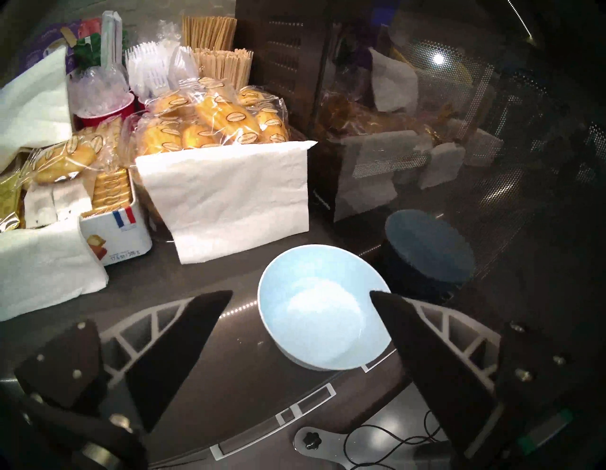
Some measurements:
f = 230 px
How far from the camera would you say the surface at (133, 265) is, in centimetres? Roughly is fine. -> About 23 cm
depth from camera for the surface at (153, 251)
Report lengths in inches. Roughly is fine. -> About 10 in
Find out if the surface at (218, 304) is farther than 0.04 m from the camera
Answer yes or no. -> Yes
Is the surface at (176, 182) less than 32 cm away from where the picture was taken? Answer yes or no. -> Yes
